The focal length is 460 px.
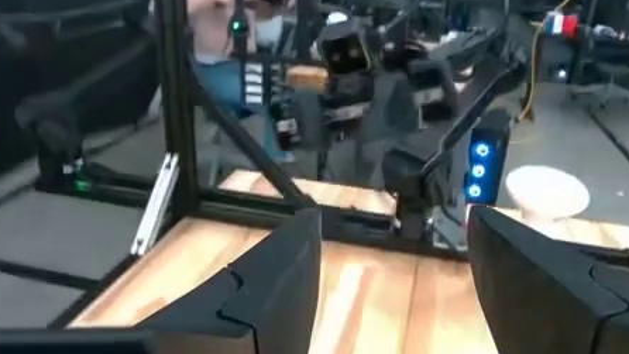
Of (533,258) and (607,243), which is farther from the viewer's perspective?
(607,243)

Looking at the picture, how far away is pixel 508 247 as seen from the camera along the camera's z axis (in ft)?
0.287

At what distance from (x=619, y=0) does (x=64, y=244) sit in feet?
13.785

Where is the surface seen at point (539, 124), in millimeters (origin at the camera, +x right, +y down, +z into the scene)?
(1857, -429, 3608)

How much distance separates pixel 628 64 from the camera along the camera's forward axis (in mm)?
3776

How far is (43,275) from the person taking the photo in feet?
6.125

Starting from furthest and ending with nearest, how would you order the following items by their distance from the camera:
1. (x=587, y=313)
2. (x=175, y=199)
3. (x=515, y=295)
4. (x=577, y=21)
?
(x=577, y=21)
(x=175, y=199)
(x=515, y=295)
(x=587, y=313)

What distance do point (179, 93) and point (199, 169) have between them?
13.0 cm

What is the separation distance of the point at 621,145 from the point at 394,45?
354.9 cm

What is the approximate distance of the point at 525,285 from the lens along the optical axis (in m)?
0.081

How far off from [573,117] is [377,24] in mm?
4019

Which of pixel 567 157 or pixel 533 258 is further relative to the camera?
pixel 567 157

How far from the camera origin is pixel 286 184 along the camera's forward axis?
2.270 ft

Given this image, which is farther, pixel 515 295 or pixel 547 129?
pixel 547 129

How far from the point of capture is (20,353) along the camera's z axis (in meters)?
0.039

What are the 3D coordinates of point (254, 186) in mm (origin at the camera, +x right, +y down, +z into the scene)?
(-104, 16, 838)

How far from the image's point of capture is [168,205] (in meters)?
0.732

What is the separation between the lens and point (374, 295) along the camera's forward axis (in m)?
0.596

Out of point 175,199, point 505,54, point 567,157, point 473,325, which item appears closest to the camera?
point 473,325

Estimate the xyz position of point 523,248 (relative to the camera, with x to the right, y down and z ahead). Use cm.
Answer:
(3.9, 1.3, 8.3)

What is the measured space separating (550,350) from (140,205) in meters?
0.775

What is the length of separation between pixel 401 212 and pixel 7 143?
2.559m

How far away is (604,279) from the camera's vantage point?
0.068m
